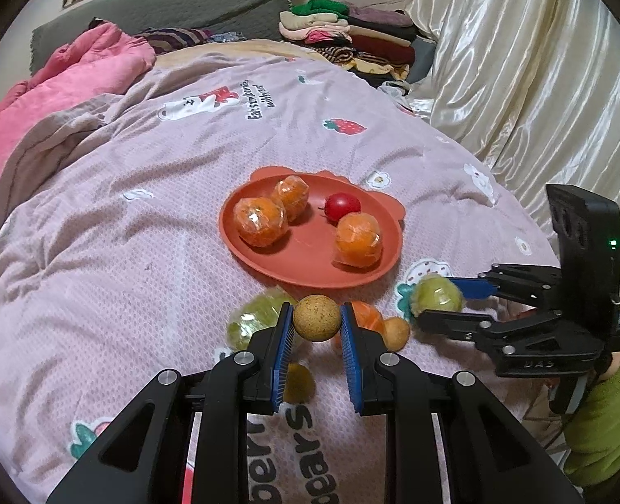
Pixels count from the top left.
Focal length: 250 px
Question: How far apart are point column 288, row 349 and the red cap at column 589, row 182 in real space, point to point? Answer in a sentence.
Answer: I can't tell, because I don't see any red cap.

Question: Where in the image do you see a small round brown fruit, and how far from the camera (in cm)?
Answer: column 316, row 325, 10.6 cm

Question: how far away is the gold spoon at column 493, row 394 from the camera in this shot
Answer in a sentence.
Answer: This image doesn't seem to have a gold spoon in it.

Question: Point to the red tomato.
Answer: column 343, row 205

Question: What's the z-distance of point column 496, row 232 from the camera? Tell me briefly.
Answer: Estimated at 28.5 cm.

